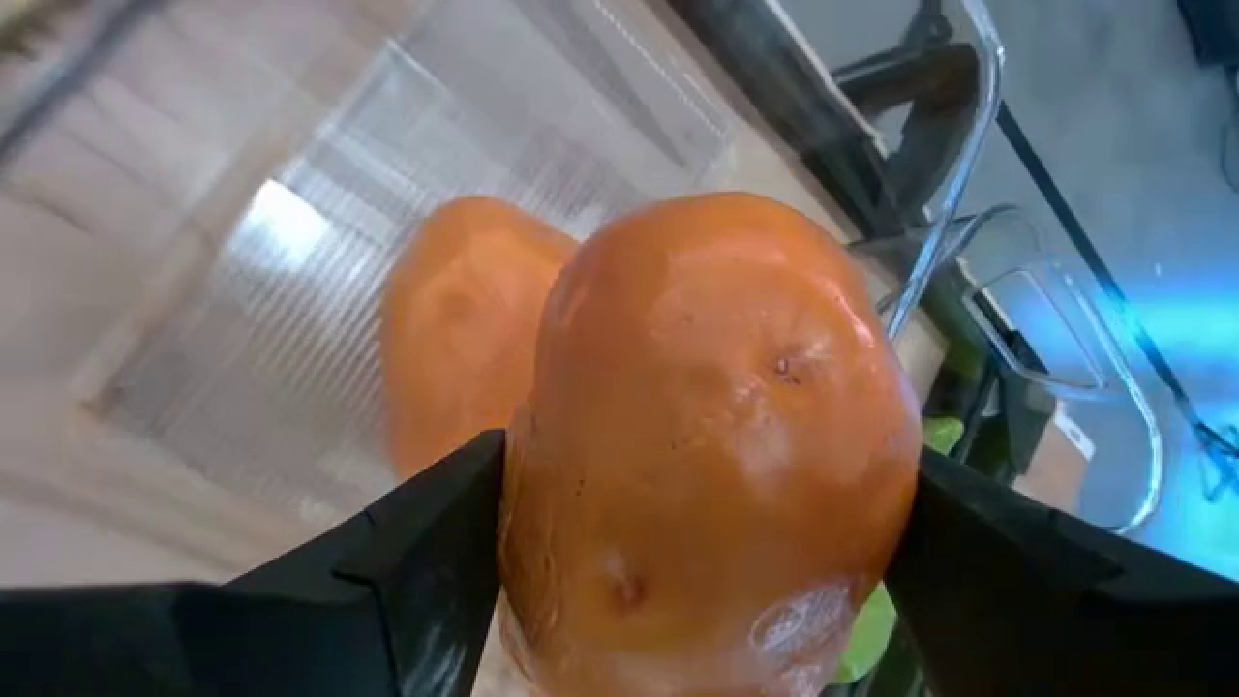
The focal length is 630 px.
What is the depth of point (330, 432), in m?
0.187
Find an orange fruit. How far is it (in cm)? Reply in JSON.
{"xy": [715, 444], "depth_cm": 7.5}
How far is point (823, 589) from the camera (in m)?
0.081
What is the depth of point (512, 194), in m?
0.213
